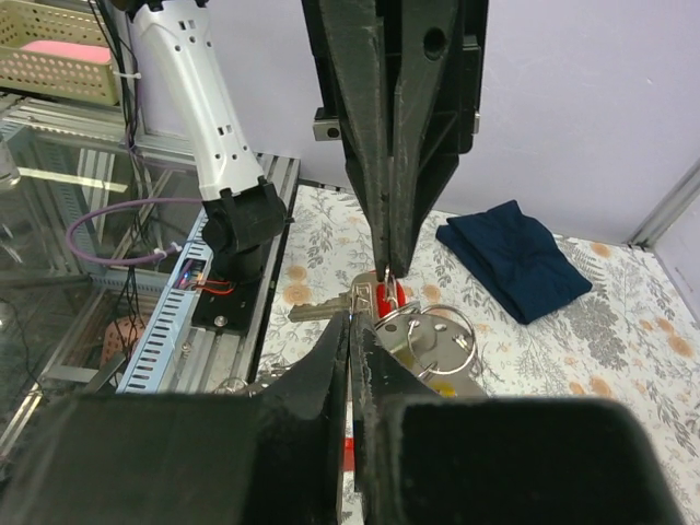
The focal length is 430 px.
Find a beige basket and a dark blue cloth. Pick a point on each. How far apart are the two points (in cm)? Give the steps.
Beige basket: pixel (35, 71), depth: about 76.7 cm
Dark blue cloth: pixel (506, 248), depth: about 69.9 cm
Gap across the image: about 88.8 cm
Depth gap = 76.7 - 69.9 = 6.8 cm
Distance = sqrt(gap across the image^2 + depth gap^2) = sqrt(88.8^2 + 6.8^2) = 89.1 cm
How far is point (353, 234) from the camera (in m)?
0.698
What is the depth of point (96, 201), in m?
0.651
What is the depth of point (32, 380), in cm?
44.5
